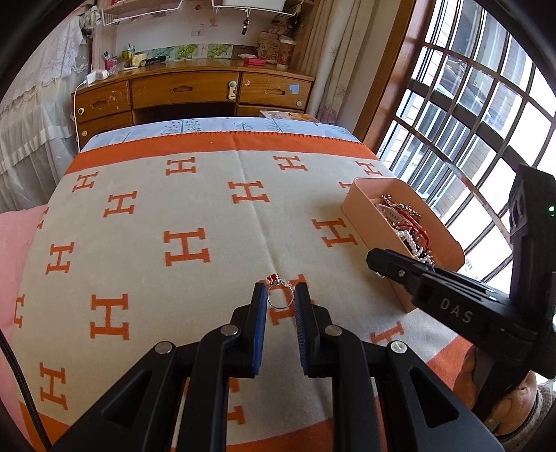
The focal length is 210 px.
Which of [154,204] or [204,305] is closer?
[204,305]

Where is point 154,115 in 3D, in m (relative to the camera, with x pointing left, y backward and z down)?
(0.573, -0.763, -0.566)

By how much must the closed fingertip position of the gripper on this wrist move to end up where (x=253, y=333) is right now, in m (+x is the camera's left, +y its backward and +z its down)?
(0.009, 0.053, 0.004)

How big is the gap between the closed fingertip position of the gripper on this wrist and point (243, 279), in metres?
0.073

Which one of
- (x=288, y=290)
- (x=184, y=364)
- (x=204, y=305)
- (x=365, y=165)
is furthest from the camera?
(x=365, y=165)

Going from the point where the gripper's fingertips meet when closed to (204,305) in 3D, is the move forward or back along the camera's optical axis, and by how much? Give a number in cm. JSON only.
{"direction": "forward", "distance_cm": 4.2}

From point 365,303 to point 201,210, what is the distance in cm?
20.9

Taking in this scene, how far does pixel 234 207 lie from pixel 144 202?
11.8 centimetres

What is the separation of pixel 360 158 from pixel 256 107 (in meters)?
0.673

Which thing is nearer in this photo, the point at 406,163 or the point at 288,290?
the point at 288,290

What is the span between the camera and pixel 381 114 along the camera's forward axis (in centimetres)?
70.9

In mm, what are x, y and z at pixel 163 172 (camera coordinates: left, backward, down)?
(165, -271, -93)

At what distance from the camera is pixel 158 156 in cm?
29.3

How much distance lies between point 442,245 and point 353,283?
0.565 feet

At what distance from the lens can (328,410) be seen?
130 mm

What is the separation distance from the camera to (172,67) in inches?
24.23

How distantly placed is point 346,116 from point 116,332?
1091 millimetres

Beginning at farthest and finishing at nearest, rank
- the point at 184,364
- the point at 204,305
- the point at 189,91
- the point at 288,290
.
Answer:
the point at 189,91 > the point at 288,290 > the point at 204,305 > the point at 184,364

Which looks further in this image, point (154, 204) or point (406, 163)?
point (406, 163)

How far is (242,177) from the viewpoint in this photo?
292 millimetres

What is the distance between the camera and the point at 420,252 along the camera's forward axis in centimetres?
24.1

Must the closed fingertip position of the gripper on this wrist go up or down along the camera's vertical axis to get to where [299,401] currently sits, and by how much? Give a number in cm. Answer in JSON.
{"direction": "down", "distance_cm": 9.8}

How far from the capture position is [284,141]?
386 mm

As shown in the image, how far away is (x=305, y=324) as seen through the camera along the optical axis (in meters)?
0.084

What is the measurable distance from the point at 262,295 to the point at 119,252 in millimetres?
176

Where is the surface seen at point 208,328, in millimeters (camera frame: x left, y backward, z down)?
(57, -161, 77)

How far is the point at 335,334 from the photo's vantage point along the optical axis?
0.244 feet
